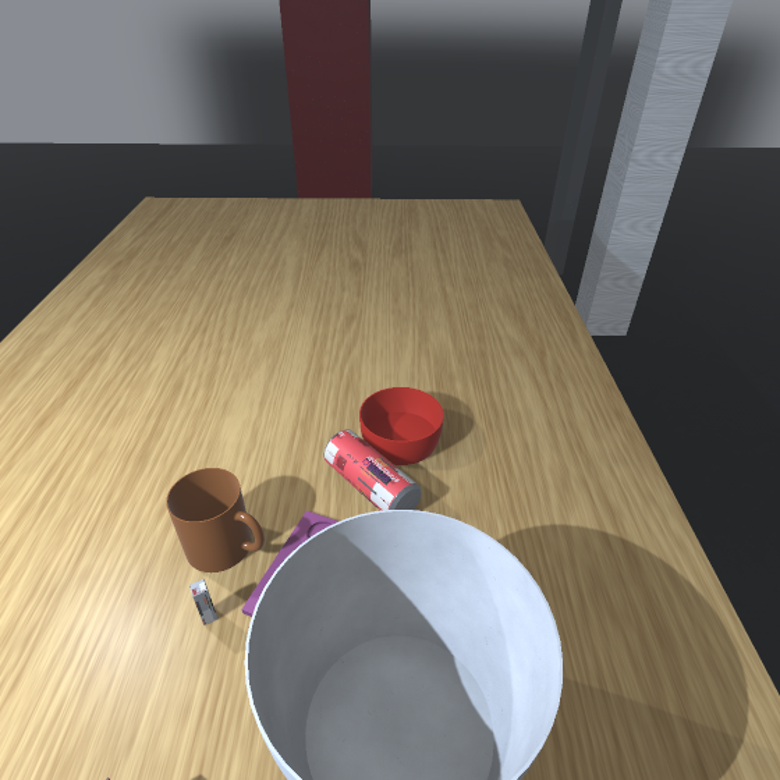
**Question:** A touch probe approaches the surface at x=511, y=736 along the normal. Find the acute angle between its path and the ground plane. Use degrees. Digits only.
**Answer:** 12

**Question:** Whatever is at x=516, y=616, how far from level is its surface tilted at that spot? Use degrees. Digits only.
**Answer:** 84

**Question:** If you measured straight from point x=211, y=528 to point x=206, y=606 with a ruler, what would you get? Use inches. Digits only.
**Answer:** 3

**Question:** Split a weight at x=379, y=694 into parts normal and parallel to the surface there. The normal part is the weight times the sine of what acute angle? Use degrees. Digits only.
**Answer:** 90

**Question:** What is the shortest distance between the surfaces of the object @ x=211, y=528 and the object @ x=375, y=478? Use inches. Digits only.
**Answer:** 5

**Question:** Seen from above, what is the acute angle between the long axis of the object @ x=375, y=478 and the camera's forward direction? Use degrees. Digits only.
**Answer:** 42

